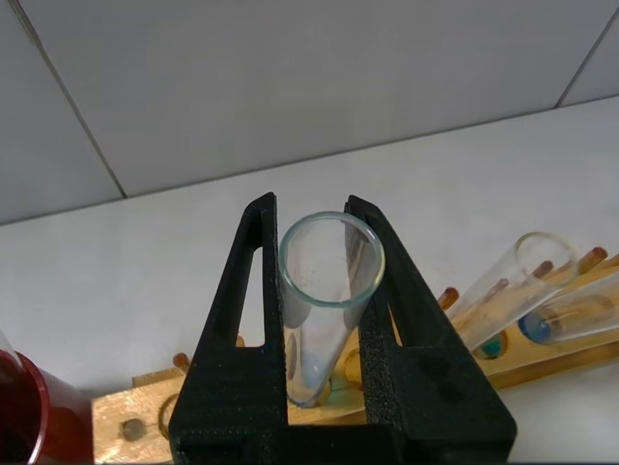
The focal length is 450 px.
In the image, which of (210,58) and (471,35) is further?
(471,35)

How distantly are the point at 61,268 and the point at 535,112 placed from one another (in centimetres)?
43.6

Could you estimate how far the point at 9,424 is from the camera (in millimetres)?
248

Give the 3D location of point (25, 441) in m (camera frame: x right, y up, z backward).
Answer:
(-0.174, -0.128, -0.259)

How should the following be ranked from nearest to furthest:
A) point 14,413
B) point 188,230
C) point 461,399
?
1. point 461,399
2. point 14,413
3. point 188,230

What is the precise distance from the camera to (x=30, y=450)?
259 mm

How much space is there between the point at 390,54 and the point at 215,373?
0.29 metres

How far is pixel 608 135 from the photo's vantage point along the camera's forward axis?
16.16 inches

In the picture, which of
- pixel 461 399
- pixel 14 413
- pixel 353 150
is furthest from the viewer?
pixel 353 150

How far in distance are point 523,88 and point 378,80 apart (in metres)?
0.14

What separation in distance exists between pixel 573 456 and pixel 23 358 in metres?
0.31

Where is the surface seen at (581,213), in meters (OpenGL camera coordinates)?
(0.213, 0.015, -0.367)

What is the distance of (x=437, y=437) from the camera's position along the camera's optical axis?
6.7 centimetres

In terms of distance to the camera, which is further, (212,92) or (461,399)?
(212,92)

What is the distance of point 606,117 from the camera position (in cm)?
42.1

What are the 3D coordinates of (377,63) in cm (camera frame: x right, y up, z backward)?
(4.8, 12.0, -31.8)

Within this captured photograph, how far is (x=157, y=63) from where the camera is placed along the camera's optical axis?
0.883 ft

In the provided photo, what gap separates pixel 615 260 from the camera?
266mm

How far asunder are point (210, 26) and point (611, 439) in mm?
343

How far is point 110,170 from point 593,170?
0.40m

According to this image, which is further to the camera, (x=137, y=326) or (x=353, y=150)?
(x=353, y=150)

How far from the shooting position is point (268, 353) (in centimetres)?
8.1

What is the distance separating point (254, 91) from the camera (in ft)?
1.01
